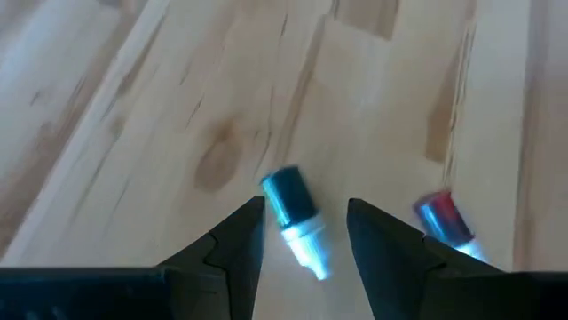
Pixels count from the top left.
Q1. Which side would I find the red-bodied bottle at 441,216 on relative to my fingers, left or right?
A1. Pretty sure it's right.

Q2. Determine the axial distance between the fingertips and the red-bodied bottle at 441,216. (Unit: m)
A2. 0.019 metres or so.

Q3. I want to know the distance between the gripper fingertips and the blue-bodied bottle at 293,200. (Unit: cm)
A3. About 1.7 centimetres straight-line.

